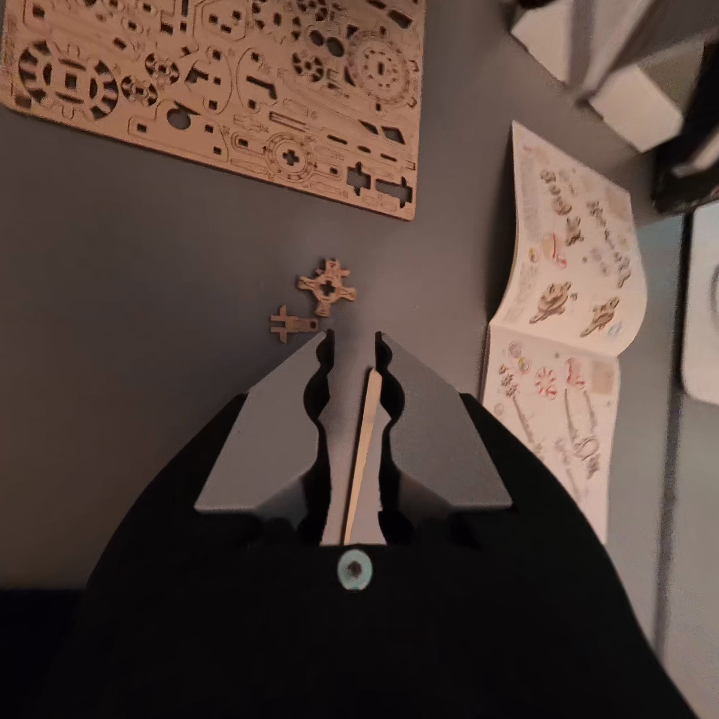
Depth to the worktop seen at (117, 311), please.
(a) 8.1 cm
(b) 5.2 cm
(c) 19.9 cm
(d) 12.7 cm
(d) 12.7 cm
